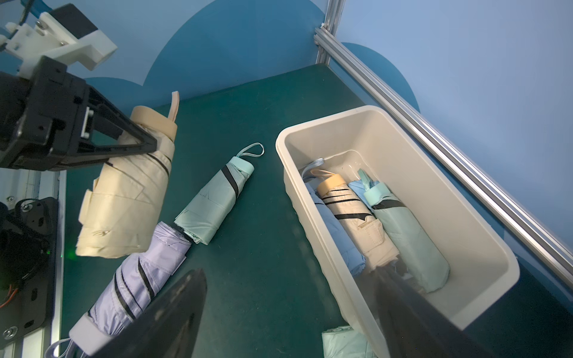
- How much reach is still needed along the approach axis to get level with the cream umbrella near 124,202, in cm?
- 10.0 cm
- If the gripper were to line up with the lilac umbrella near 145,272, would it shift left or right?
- Left
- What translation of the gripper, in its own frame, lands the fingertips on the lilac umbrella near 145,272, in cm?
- Left: 20.8 cm, down: 16.9 cm, forward: 13.6 cm
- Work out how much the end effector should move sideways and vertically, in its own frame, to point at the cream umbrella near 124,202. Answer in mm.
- Left: 162 mm, down: 27 mm
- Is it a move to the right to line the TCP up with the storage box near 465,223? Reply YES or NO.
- YES
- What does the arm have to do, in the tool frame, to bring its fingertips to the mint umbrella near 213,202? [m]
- Left: 0.134 m, down: 0.123 m, forward: 0.238 m
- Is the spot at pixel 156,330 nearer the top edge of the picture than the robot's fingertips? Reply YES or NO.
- NO
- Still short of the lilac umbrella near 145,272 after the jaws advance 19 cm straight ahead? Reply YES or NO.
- NO
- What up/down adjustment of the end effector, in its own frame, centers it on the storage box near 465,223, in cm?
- Down: 11.0 cm
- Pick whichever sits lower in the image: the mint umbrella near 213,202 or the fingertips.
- The fingertips
